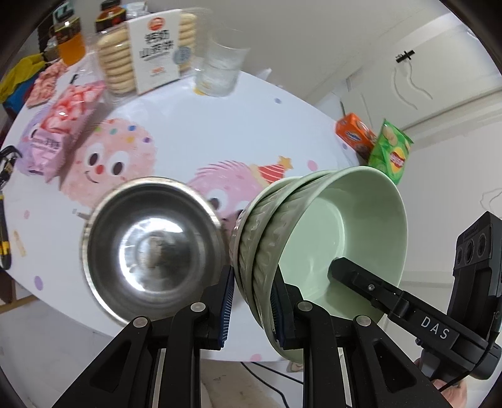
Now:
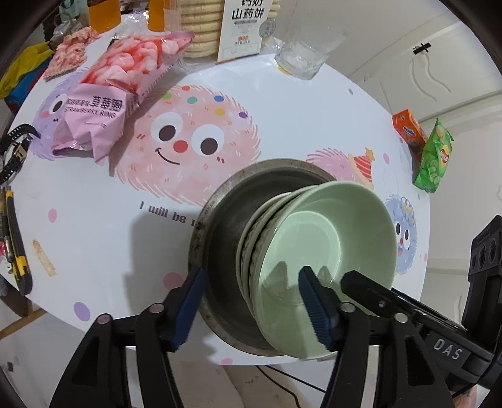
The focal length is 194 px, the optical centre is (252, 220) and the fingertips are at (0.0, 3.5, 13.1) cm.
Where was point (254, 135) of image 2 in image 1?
[153, 156]
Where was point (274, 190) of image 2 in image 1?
[150, 201]
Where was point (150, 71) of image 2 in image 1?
[77, 118]
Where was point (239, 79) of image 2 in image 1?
[154, 108]
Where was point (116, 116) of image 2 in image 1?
[56, 153]
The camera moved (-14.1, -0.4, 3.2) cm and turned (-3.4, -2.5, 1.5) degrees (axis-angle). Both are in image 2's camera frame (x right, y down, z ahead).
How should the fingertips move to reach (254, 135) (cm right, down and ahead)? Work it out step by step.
Same point in image 1: (153, 156)
Lens distortion: too large to triangulate
Depth ≈ 21.5 cm
Right of the camera ≈ 0.3 cm
Down from the camera ≈ -10.2 cm
Offset = (right, down, depth) − fingertips = (0.3, -10.2, 21.5) − (0.0, 3.5, 13.1) = (0.3, -13.7, 8.4) cm
Would closing now pinch that exact spot? no
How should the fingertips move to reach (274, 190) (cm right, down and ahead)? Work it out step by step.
Same point in image 1: (150, 201)
Lens distortion: too large to triangulate
Depth ≈ 18.1 cm
Right of the camera = (x − centre x) × depth ÷ focal length = (274 − 252) × 18.1 ÷ 194 = 2.1 cm
Down from the camera = (y − centre y) × depth ÷ focal length = (190 − 220) × 18.1 ÷ 194 = -2.8 cm
Offset = (right, down, depth) − fingertips = (2.1, -2.8, 18.1) − (0.0, 3.5, 13.1) = (2.1, -6.3, 5.0) cm
Would closing now pinch that exact spot? no
